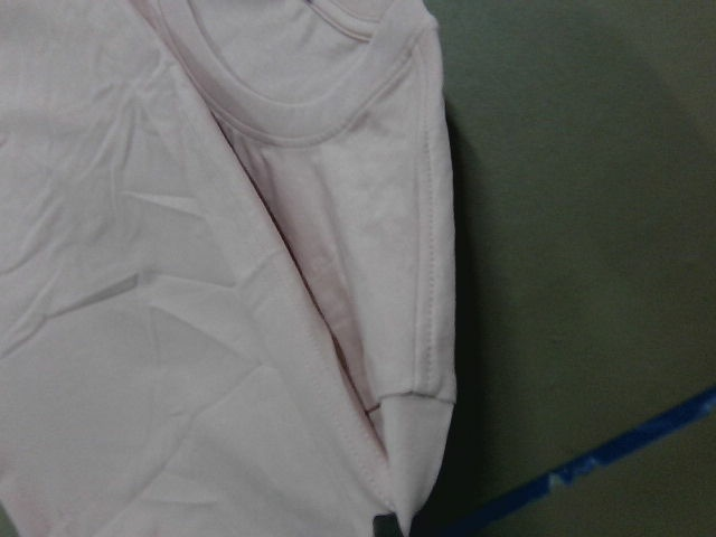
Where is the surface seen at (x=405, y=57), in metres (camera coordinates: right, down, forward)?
(0.019, -0.089, 0.219)

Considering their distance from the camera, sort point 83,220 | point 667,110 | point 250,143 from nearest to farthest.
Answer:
point 667,110 < point 250,143 < point 83,220

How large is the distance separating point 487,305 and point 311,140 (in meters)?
0.115

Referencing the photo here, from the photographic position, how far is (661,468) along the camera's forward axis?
22.7 centimetres

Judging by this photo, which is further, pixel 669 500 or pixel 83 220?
pixel 83 220

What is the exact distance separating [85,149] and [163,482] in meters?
0.199

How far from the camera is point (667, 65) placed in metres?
0.223

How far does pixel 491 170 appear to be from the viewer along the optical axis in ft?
0.800

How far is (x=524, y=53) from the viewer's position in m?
0.235

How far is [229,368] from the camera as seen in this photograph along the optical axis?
0.893ft

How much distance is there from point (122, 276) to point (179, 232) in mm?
52

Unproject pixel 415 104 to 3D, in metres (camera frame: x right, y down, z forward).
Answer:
(0.023, -0.067, 0.214)

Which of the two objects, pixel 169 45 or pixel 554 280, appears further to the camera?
pixel 169 45

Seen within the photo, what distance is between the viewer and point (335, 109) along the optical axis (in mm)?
237

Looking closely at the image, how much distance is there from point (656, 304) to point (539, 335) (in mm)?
51

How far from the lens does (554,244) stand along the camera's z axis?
9.47 inches

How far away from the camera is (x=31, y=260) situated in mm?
322

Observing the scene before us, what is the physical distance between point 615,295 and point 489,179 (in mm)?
78

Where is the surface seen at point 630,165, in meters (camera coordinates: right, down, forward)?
(0.120, -0.045, 0.230)

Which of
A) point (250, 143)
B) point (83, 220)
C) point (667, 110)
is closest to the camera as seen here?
point (667, 110)

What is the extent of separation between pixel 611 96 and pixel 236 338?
0.697 feet

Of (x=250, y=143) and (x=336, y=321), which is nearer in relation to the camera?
(x=336, y=321)

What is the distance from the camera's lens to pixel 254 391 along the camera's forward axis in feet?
0.860
